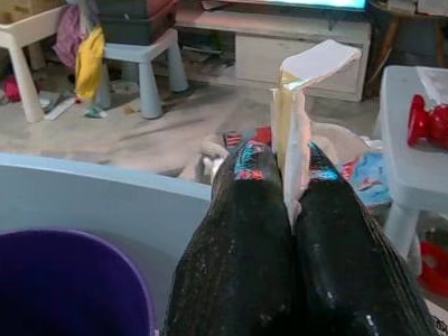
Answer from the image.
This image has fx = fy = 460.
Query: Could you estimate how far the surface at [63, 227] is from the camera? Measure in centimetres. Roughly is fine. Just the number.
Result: 48
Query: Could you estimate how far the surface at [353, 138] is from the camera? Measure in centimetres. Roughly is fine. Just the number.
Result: 117
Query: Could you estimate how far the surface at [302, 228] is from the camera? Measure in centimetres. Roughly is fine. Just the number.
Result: 7
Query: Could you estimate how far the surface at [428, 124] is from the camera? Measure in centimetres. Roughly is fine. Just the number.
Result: 82
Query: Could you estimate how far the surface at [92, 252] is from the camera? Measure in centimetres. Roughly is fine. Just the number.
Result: 48
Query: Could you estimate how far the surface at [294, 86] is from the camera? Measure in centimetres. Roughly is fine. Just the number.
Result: 8
